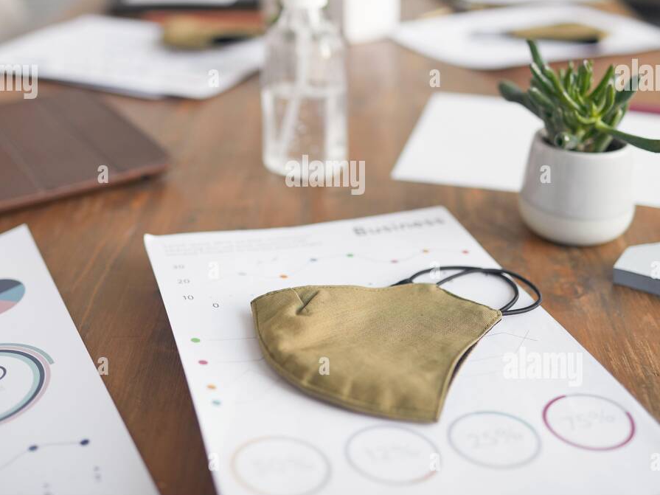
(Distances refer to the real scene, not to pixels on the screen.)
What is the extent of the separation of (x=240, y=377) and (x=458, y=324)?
0.14 m

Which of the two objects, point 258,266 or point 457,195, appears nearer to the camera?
point 258,266

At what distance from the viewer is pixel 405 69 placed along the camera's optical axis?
107cm

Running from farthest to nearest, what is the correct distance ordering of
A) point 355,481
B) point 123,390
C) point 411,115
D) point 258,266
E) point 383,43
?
point 383,43, point 411,115, point 258,266, point 123,390, point 355,481

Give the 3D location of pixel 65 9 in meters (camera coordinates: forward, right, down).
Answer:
(1.39, -0.48, -0.43)

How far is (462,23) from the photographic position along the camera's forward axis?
4.06ft

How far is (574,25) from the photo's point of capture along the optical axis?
1.15 meters

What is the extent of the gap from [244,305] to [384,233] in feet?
0.51

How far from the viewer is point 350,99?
0.98 metres

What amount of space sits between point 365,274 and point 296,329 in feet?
0.35

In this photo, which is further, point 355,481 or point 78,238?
point 78,238

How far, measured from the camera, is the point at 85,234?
0.66 metres

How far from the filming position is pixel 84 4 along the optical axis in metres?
1.39

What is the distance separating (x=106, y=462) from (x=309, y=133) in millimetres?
456

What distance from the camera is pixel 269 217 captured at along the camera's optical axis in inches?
27.0

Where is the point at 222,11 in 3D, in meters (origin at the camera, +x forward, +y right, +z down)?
(1.31, -0.18, -0.40)

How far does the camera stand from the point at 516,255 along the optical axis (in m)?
0.63

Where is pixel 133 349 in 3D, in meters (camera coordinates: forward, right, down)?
(0.52, -0.13, 0.07)

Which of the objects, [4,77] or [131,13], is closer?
[4,77]

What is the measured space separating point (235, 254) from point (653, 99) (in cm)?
62

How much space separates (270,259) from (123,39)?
27.5 inches

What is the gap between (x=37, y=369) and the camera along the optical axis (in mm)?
498

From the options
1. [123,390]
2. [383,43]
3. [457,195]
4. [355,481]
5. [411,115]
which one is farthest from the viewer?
[383,43]
